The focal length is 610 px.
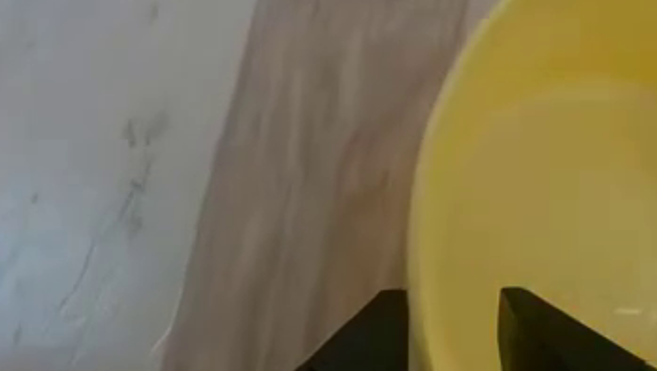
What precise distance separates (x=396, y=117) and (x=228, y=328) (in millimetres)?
56

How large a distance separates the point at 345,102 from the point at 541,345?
0.071m

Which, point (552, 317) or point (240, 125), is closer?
point (552, 317)

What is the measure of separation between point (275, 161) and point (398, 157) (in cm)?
2.6

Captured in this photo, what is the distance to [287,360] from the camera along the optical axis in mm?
122

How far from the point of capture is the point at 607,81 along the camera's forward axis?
0.133 m

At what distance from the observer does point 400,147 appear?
13.3 cm

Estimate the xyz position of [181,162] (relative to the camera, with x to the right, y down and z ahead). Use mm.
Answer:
(-29, -4, 126)

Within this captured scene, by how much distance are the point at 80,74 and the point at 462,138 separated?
77 mm

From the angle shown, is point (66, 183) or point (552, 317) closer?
point (552, 317)

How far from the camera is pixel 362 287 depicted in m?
0.126

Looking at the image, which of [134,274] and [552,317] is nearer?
[552,317]

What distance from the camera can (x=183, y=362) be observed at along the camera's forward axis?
11.9cm

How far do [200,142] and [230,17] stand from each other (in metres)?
0.028

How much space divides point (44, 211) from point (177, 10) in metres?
0.048

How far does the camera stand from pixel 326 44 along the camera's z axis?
0.135 meters

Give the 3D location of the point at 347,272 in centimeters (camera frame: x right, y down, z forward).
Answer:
(0.4, 1.8, 12.6)

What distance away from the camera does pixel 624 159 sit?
0.438 ft

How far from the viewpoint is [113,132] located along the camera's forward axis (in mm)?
126

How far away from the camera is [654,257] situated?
13.1cm

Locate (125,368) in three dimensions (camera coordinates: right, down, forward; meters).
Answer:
(-0.038, 0.034, 0.118)
